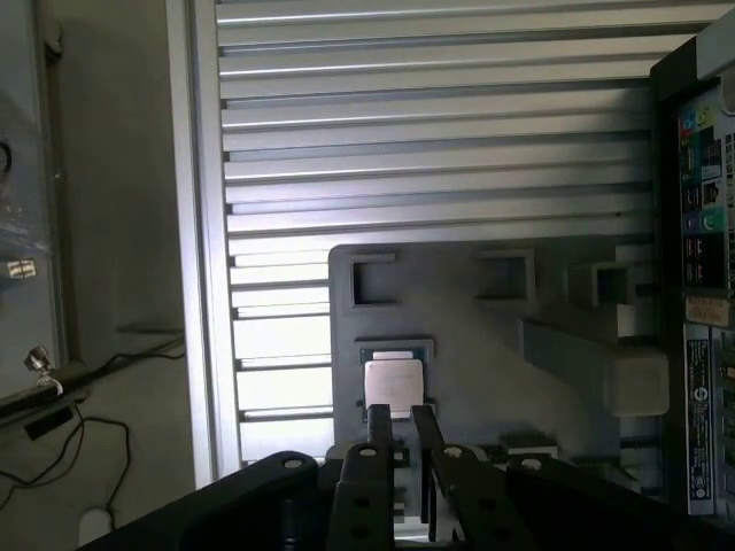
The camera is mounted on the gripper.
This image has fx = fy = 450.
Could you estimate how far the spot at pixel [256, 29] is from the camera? Maybe 34cm.
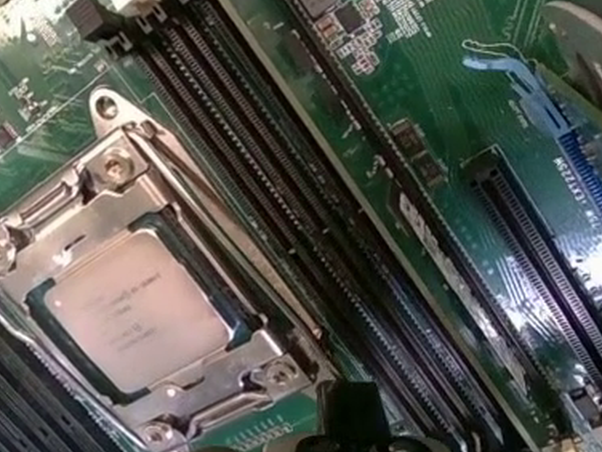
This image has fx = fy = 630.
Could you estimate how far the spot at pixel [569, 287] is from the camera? Maybe 14cm.
